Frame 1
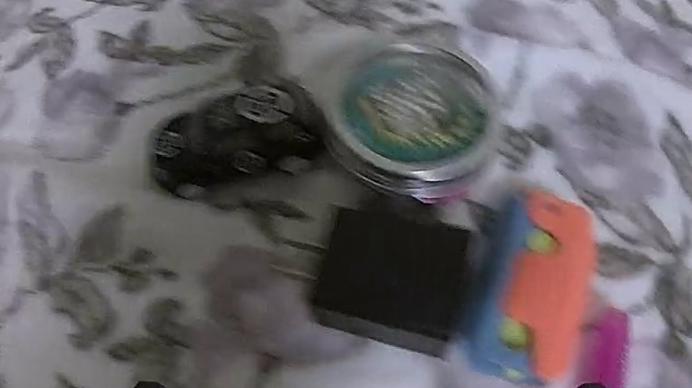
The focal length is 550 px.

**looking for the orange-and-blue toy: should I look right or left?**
Right.

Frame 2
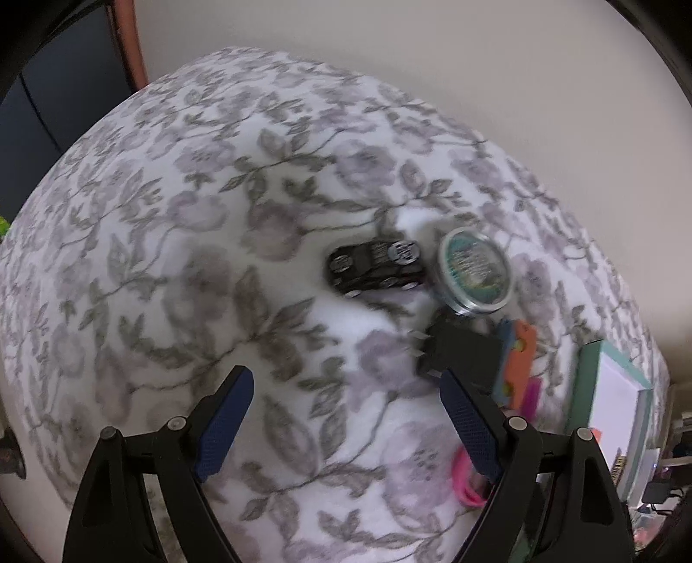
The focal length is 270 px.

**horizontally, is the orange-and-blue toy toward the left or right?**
Right.

